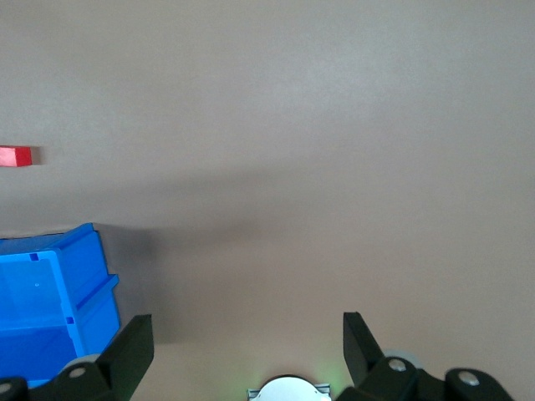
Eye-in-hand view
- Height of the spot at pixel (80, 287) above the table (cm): 10
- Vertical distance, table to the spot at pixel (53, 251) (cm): 15
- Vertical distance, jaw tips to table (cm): 46
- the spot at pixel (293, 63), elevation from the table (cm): 0
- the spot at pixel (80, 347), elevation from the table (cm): 15
